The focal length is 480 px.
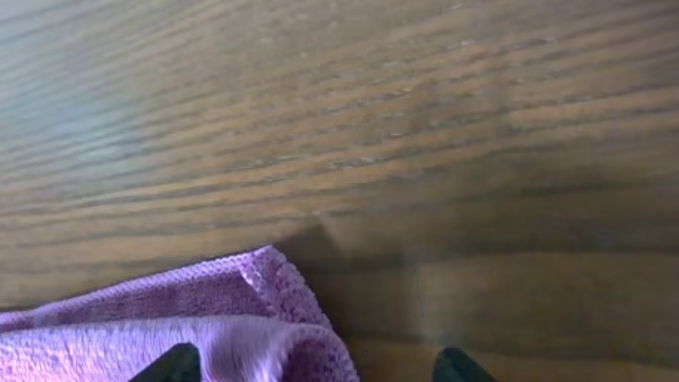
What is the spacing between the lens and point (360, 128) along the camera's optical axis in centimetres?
15.3

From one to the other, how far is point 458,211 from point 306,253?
0.153 ft

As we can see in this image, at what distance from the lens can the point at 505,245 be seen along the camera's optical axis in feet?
0.410

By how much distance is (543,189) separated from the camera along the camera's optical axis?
0.411 ft

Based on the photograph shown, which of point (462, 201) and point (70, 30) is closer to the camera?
point (462, 201)

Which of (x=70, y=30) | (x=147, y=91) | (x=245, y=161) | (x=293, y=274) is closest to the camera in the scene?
(x=293, y=274)

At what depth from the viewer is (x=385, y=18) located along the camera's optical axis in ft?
0.530

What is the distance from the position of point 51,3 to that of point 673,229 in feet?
0.965

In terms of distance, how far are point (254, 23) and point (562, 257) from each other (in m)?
0.136

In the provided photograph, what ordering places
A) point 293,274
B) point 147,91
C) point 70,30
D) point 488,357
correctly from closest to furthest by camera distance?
point 488,357 → point 293,274 → point 147,91 → point 70,30

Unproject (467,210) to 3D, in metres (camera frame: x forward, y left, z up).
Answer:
(0.131, -0.034, -0.005)

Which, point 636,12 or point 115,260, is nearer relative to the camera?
point 636,12

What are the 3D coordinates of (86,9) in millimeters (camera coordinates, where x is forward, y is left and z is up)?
(239, 128, 92)

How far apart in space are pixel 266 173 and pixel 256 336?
69 mm

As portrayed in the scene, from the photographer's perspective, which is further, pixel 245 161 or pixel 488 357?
pixel 245 161

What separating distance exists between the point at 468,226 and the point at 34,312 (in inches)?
6.75

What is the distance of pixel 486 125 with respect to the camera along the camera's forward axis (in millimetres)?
137

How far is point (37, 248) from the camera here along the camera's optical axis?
200 millimetres

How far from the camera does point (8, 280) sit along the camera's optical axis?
203 millimetres

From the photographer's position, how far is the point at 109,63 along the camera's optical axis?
217mm

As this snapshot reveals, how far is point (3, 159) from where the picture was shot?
0.232 m

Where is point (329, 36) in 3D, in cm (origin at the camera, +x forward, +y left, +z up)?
(16.9, 0.4, 5.3)
